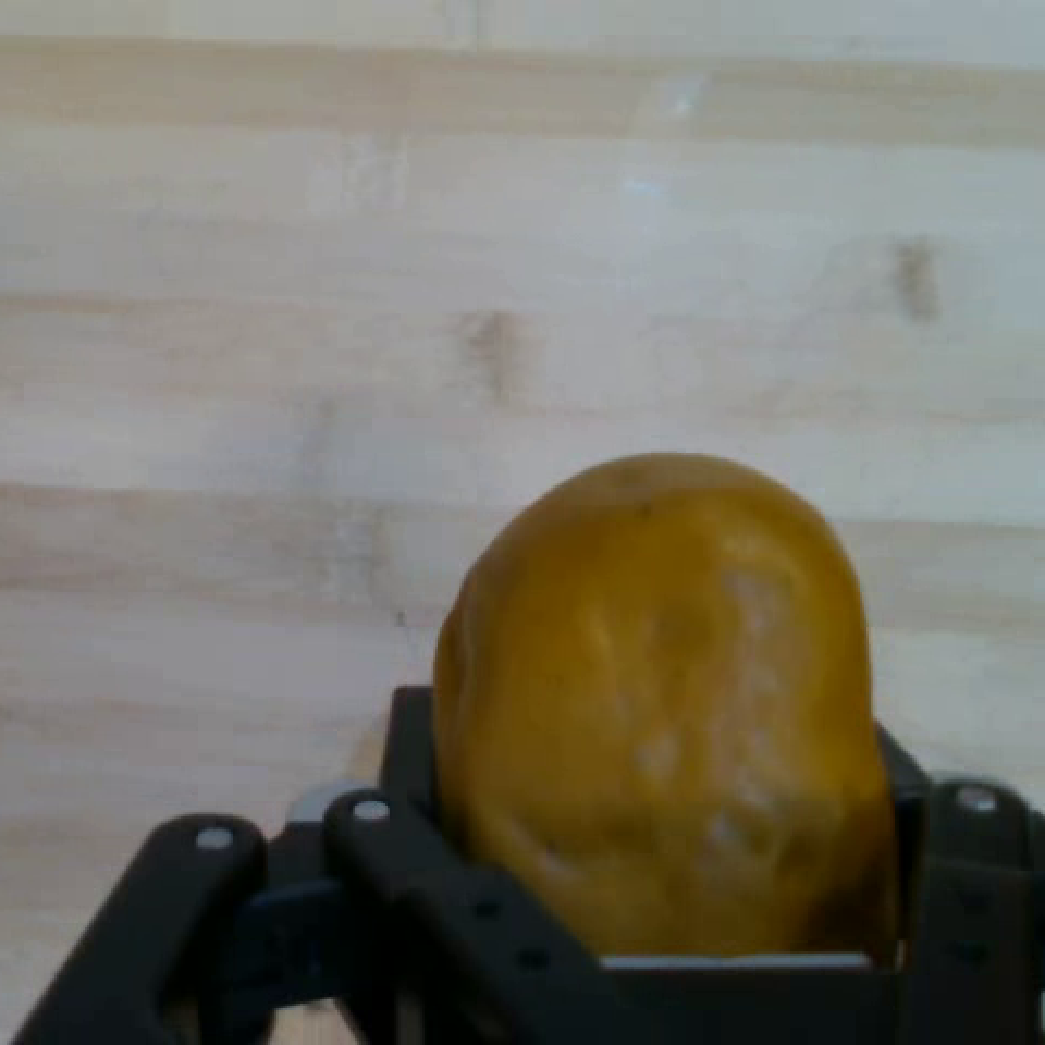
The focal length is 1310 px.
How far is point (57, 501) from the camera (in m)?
0.29
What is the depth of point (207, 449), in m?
0.29
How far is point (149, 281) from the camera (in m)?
0.31
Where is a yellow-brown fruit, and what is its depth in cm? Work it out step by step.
Pixel: (656, 728)
Endpoints: (436, 708), (869, 708)
Span in the image = 869 - 436 = 433 px
Actual span ≈ 4.9 cm
Distance from the camera = focal length · actual span / span in the image = 1310 · 4.9 / 433 = 14.8 cm
